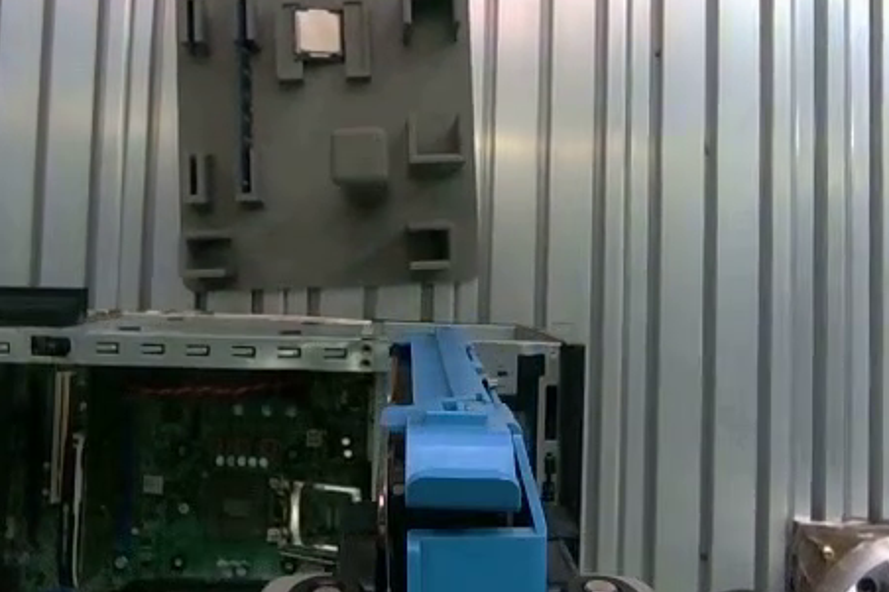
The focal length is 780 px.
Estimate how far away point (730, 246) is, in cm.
55.3
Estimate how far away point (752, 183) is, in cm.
55.6
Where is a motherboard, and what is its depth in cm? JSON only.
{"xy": [160, 480], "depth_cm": 52.5}
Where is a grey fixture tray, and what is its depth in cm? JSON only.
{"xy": [327, 91], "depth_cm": 54.9}
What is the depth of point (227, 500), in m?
0.52
